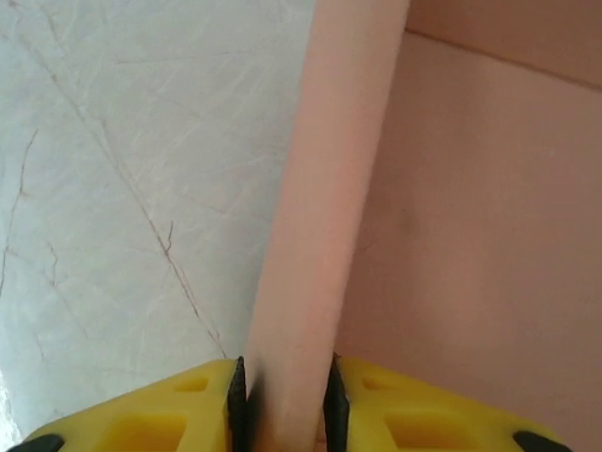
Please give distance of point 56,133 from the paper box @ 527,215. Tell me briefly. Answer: About 12.3 centimetres apart.
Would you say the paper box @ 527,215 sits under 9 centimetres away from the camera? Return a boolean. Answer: False
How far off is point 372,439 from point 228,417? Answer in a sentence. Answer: They're about 2.4 centimetres apart.
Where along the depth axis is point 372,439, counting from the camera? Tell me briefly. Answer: Roughly 6.3 centimetres from the viewpoint.
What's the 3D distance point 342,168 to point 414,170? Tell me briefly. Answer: 5.7 centimetres or so.
